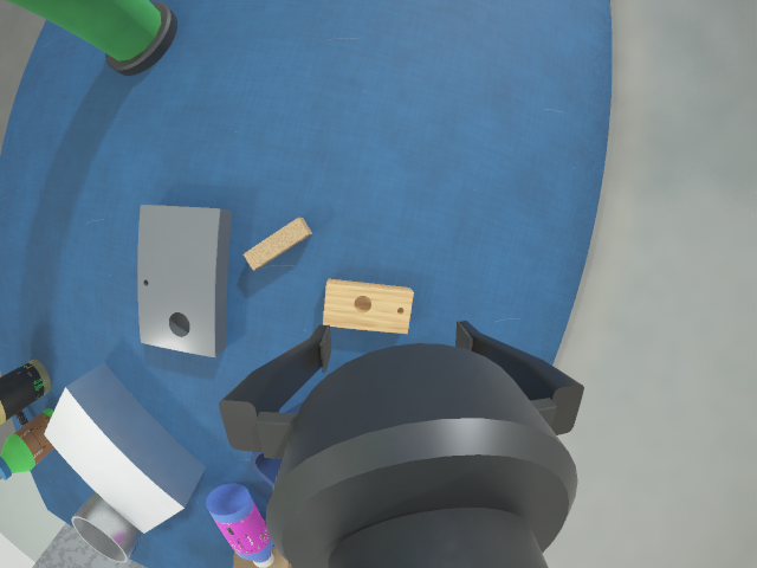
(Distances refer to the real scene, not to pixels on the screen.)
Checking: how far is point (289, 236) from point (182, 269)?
101 millimeters
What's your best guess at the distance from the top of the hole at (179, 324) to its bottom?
15 millimeters
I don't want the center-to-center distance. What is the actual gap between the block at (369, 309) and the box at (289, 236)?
41 millimeters
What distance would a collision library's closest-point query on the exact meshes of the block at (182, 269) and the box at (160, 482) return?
93 millimeters
